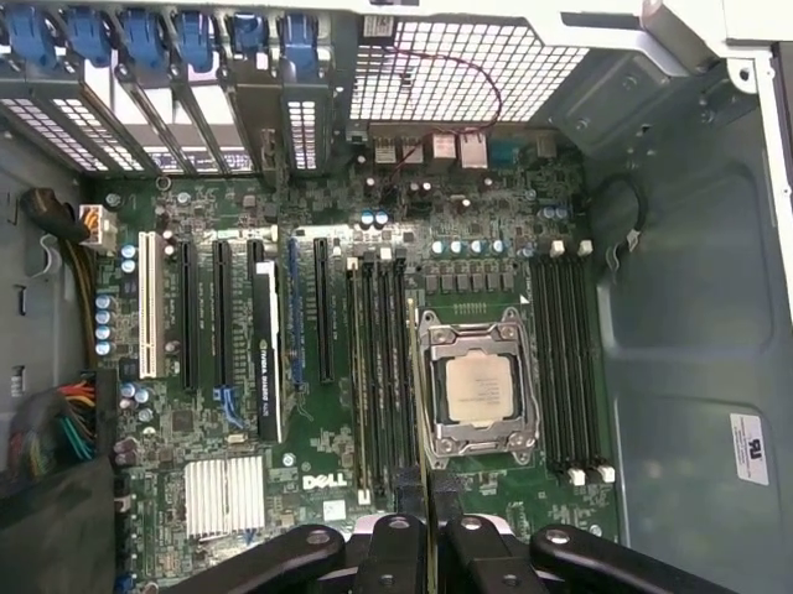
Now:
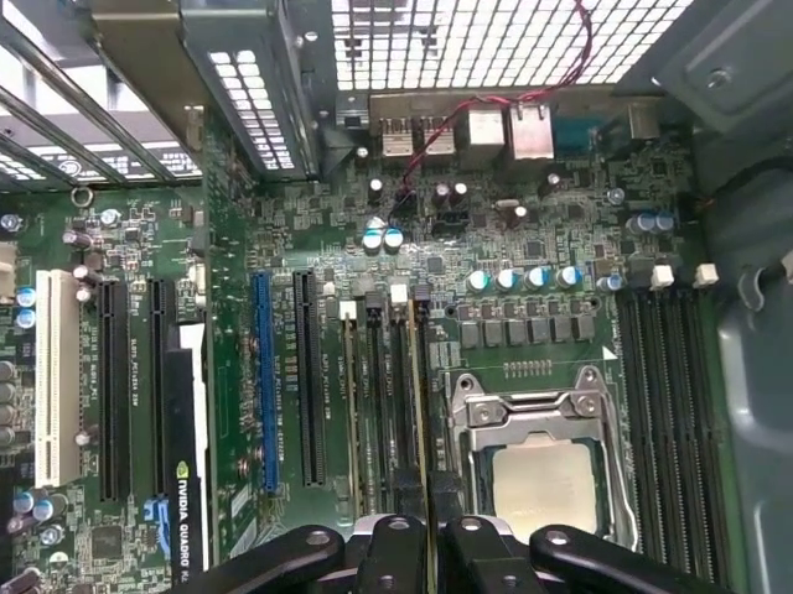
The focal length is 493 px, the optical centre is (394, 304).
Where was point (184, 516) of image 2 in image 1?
[264, 371]
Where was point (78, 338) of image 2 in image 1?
[162, 281]
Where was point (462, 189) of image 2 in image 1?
[428, 187]
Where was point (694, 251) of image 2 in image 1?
[582, 233]
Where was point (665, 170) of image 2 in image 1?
[564, 178]
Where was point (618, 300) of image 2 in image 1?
[531, 264]
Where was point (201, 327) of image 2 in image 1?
[271, 264]
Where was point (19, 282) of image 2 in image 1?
[117, 242]
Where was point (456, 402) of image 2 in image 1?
[422, 330]
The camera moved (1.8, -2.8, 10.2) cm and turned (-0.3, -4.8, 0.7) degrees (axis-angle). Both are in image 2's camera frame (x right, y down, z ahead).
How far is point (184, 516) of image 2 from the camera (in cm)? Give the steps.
Match in image 1: (264, 371)
Lens distortion: small
Without the rotation = (264, 371) rotated by (0.3, 4.8, -0.7) degrees = (308, 368)
Disparity in y = 368 − 516 = -148 px
Pixels from centre = 368 − 304 = 64 px
Depth = (focal length × move down − pixels from centre × move ahead) / disparity = (493 × (-2.8) − 64 × 10.2) / (-148) = (-1380.4 − 652.8) / (-148) = -2033.2 / (-148) = 13.7 cm
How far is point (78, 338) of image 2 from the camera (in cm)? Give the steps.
Match in image 1: (162, 281)
Lens distortion: small
Without the rotation = (162, 281) rotated by (0.3, 4.8, -0.7) degrees = (210, 282)
Disparity in x = 210 − 78 = 132 px
Pixels from centre = 210 − 394 = -184 px
Depth = (focal length × move right − pixels from centre × move ahead) / disparity = (493 × 1.8 − (-184) × 10.2) / 132 = (887.4 − (-1876.8)) / 132 = 2764.2 / 132 = 20.9 cm
